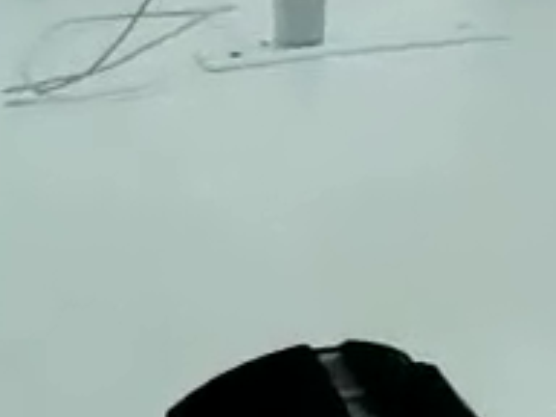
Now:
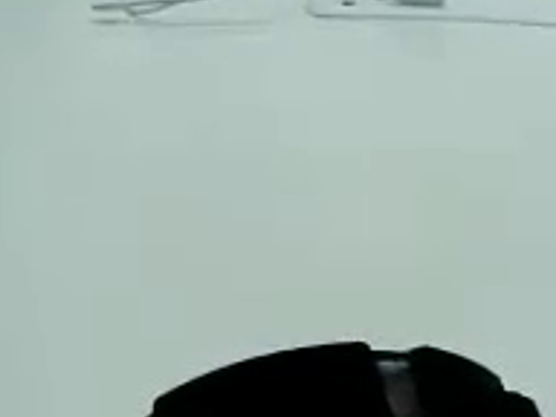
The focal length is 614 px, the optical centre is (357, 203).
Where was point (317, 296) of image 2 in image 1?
[259, 324]
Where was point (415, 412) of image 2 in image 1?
[351, 384]
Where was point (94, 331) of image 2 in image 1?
[78, 385]
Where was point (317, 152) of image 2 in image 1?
[234, 199]
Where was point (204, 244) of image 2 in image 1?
[154, 296]
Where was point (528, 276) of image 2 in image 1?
[434, 276]
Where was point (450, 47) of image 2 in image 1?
[336, 81]
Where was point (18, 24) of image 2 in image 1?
out of view
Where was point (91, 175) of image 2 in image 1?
[40, 250]
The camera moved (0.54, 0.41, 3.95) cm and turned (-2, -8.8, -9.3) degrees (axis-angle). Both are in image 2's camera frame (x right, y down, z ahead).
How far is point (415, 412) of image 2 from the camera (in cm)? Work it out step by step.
Same point in image 1: (351, 384)
Lens distortion: too large to triangulate
Depth ~ 8.2 cm
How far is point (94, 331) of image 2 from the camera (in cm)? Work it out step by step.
Same point in image 1: (78, 385)
Lens distortion: too large to triangulate
Depth ~ 19.2 cm
